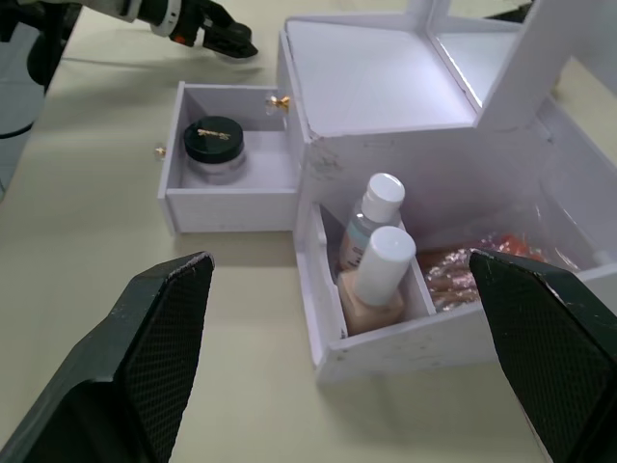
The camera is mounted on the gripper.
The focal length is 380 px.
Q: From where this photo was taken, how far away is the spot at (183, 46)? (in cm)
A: 49.1 cm.
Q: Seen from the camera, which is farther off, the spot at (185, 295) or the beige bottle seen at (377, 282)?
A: The beige bottle seen at (377, 282).
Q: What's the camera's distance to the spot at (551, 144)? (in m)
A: 0.270 m.
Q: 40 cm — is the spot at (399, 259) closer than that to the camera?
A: Yep.
